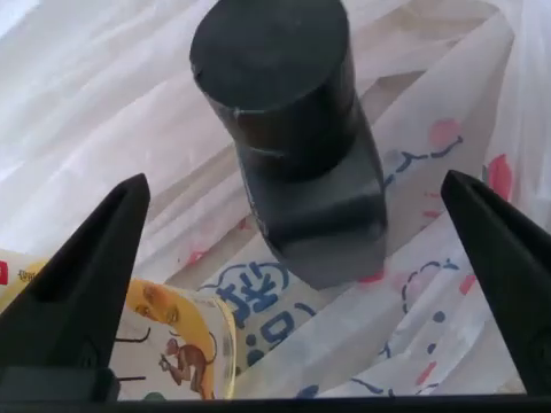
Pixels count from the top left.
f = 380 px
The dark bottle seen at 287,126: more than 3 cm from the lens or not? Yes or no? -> yes
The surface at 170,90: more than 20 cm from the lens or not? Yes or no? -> no
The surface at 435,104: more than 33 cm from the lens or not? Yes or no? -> no
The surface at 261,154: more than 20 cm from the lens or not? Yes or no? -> no
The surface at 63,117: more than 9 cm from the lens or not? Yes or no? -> yes
